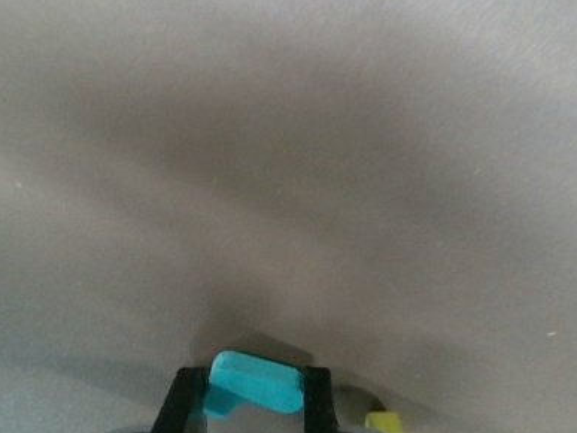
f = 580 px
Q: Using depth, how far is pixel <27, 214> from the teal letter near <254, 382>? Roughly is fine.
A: Straight line: 7 cm.
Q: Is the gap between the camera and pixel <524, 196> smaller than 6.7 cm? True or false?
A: False
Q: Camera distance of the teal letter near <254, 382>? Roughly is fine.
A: Looks like 15 cm.
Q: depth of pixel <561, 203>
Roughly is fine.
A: I'd say 14 cm.
